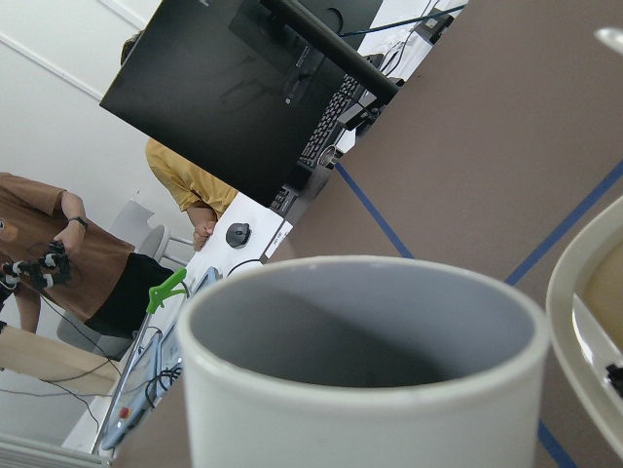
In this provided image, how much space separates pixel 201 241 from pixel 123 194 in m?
1.339

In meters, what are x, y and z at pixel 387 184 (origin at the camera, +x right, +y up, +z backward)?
(0.100, 0.063, -0.598)

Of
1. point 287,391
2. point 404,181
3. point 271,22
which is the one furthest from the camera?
point 271,22

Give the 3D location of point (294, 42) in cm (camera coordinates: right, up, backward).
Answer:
(-3.1, 32.5, -77.0)

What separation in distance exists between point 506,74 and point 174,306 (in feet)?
3.985

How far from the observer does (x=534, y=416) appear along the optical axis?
0.097m

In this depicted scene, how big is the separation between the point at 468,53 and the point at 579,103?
221mm

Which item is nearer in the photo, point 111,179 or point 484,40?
point 484,40

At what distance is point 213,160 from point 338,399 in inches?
27.72

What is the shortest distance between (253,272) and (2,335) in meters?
1.691

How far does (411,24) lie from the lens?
0.989 meters

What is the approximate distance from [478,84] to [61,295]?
1.812m

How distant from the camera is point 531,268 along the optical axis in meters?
0.371

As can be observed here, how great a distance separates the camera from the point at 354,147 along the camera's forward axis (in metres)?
0.718

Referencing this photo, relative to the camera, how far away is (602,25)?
1.414 feet

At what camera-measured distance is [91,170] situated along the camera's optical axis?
8.220ft

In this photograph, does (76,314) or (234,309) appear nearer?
(234,309)

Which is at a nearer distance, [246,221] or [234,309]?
[234,309]

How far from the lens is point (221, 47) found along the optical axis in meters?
0.715

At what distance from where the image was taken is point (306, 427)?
7.8 centimetres

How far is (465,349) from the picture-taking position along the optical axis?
0.129m

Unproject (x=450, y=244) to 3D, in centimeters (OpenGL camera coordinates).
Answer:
(14.0, -1.2, -45.8)

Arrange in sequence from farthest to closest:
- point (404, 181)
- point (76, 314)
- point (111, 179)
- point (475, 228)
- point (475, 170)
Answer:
point (111, 179) > point (76, 314) > point (404, 181) > point (475, 170) > point (475, 228)
